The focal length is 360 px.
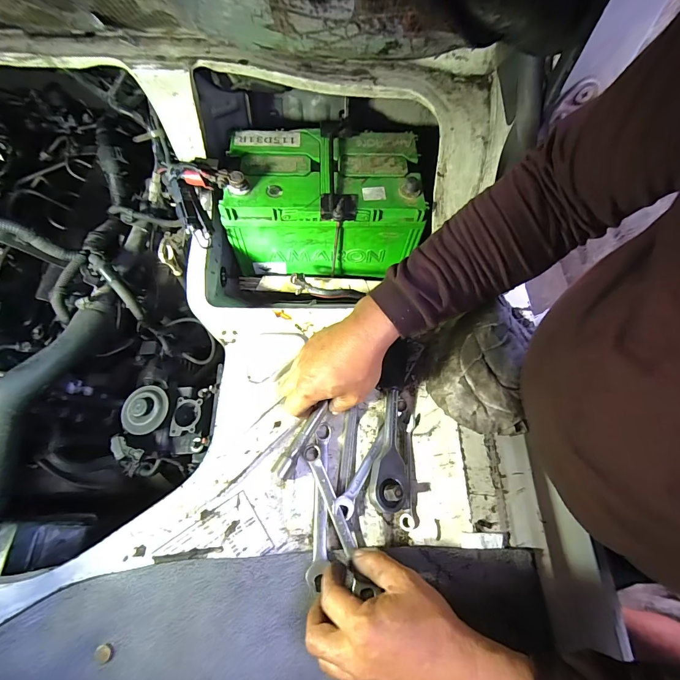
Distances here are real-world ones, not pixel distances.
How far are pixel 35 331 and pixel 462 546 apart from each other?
0.611 metres

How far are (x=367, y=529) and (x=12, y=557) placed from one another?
1.243ft

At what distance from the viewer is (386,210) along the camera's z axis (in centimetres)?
51.4

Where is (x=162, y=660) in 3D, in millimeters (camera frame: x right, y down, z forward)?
(-166, 301, 339)

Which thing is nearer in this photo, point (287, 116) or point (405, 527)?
point (405, 527)

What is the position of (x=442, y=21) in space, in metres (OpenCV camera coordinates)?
(0.056, -0.175, 0.198)

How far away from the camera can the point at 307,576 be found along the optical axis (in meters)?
0.372

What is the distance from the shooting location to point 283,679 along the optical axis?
1.127 ft

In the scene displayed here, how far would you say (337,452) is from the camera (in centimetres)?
44.1

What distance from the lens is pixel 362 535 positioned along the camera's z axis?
397mm

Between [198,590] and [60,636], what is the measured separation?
0.122m

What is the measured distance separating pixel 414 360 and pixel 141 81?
49.1 cm

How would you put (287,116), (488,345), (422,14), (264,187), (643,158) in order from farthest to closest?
(287,116)
(264,187)
(488,345)
(643,158)
(422,14)

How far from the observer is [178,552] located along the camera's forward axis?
1.235 feet

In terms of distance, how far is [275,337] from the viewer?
0.494 metres

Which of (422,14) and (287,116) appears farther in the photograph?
(287,116)

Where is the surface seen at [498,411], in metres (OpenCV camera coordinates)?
(0.186, 0.084, 0.422)

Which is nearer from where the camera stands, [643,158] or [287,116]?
[643,158]

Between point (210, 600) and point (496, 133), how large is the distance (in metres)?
0.624

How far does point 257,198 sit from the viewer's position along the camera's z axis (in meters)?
0.505

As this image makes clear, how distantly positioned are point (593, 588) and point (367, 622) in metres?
0.251

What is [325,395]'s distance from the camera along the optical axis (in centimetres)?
38.4

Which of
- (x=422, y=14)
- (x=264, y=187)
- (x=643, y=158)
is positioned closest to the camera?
(x=422, y=14)
